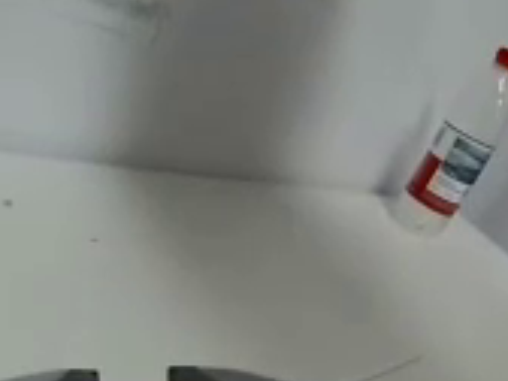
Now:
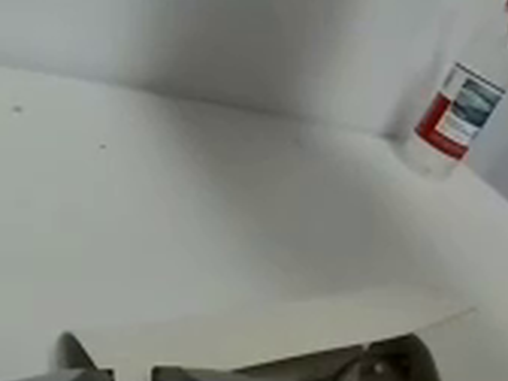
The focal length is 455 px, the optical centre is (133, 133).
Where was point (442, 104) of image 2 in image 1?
[433, 163]
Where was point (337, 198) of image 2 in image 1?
[326, 270]
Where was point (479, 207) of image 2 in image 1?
[469, 257]
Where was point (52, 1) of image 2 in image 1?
[38, 84]
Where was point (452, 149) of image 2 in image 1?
[443, 207]
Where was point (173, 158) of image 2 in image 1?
[163, 243]
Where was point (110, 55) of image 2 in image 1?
[95, 135]
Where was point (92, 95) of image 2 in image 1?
[80, 176]
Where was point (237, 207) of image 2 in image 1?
[226, 293]
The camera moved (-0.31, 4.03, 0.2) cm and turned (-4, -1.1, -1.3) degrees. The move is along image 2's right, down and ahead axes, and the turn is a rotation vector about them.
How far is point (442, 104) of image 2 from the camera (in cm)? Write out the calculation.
Match in image 1: (433, 163)
Lens distortion: too large to triangulate
Depth by eye ≈ 45.0 cm
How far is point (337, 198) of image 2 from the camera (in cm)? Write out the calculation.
Match in image 1: (326, 270)
Lens distortion: too large to triangulate
Depth by eye ≈ 36.6 cm
